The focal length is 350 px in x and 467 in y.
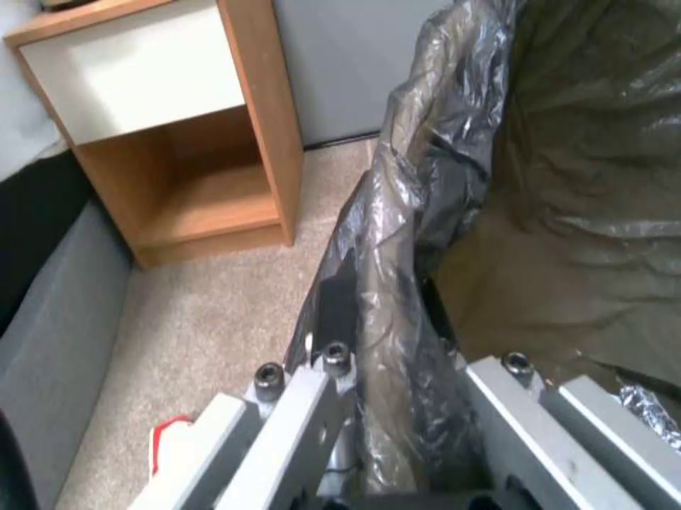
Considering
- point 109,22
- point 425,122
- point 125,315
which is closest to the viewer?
point 425,122

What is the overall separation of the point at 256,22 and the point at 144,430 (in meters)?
0.590

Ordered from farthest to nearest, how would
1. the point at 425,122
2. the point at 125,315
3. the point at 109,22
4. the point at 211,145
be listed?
the point at 211,145 > the point at 125,315 > the point at 109,22 > the point at 425,122

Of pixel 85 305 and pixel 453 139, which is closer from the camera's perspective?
pixel 453 139

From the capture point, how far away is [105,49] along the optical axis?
55.4 cm

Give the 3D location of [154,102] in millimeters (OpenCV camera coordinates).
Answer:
(-328, -208, 610)

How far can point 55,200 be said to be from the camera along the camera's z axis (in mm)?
622

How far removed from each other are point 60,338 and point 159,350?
0.162m

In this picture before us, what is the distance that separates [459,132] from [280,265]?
685mm

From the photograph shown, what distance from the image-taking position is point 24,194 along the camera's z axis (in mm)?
568

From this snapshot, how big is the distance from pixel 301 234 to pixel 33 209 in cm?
50.3

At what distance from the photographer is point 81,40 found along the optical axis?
0.545m

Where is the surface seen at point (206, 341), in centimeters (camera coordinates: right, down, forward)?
(-26.5, 12.4, 69.3)

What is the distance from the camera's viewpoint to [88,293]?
25.27 inches

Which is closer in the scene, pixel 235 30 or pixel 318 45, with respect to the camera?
pixel 235 30

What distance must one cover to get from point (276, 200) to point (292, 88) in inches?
12.24

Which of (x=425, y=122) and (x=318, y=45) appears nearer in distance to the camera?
(x=425, y=122)

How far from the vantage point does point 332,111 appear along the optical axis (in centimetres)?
98.8

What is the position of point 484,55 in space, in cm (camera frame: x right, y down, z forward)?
(5.8, -6.2, 13.9)

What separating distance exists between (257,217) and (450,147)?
2.426ft

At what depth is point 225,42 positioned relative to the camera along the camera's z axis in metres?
0.550

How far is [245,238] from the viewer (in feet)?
2.796

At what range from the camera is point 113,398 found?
63.2 centimetres
